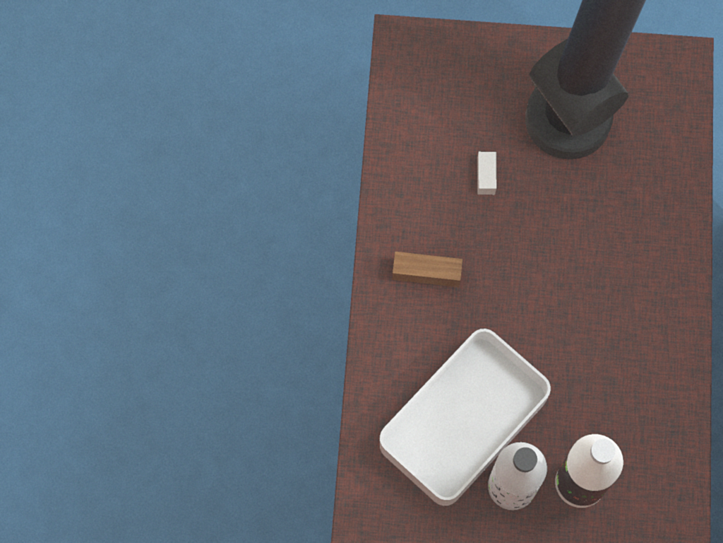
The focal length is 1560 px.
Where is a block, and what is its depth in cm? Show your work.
Position in the image: (427, 269)
Edges: (393, 265), (460, 273)
Span in the image = sqrt((460 - 393)**2 + (273 - 265)**2) = 67 px
Real span ~ 9.6 cm
Depth = focal length * real span / span in the image = 1560 * 9.6 / 67 = 223.5 cm
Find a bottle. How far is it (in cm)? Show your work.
Position in the image: (517, 476)
Edges: (494, 464), (539, 487)
Span in the image = sqrt((539 - 494)**2 + (487 - 464)**2) = 51 px
Real span ~ 6.4 cm
Depth = focal length * real span / span in the image = 1560 * 6.4 / 51 = 195.8 cm
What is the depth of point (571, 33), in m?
2.082
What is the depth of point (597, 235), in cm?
227.3
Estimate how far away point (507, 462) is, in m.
2.014
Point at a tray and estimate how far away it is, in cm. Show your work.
Position in the image: (464, 416)
Edges: (408, 477), (519, 355)
Span in the image = sqrt((519 - 408)**2 + (477 - 355)**2) = 165 px
Real span ~ 23.4 cm
Depth = focal length * real span / span in the image = 1560 * 23.4 / 165 = 221.2 cm
